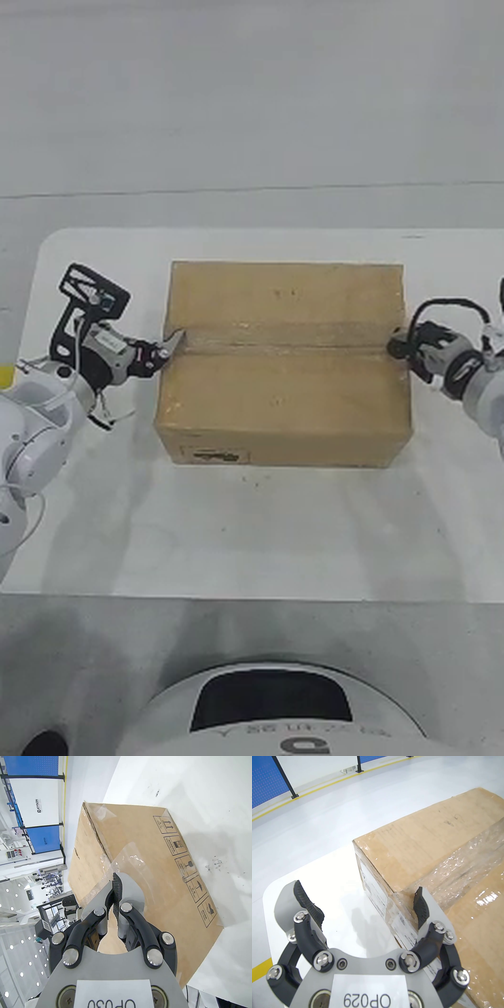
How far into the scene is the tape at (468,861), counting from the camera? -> About 0.15 meters.
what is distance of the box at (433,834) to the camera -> About 0.16 meters from the camera.
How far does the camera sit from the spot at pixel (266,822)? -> It's 1.54 meters away.
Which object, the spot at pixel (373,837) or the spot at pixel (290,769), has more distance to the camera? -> The spot at pixel (290,769) is the more distant one.
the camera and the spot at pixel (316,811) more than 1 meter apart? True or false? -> True
